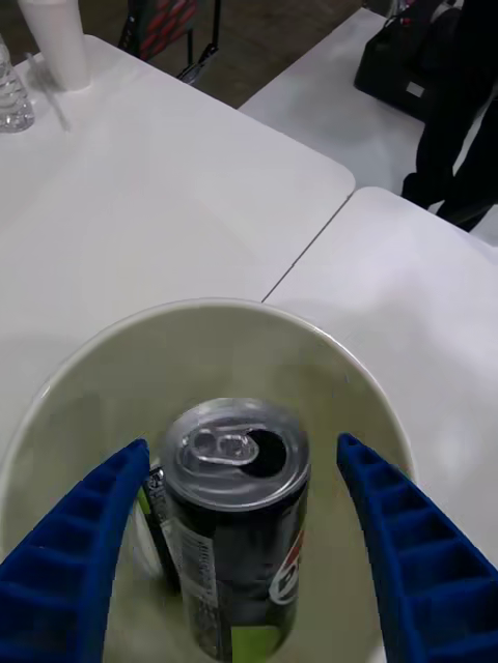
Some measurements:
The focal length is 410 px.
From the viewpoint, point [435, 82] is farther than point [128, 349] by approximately 1621 millimetres.
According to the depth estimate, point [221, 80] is 2039 millimetres from the camera.
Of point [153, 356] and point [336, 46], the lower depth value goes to point [153, 356].
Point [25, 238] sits 532 millimetres from the camera.
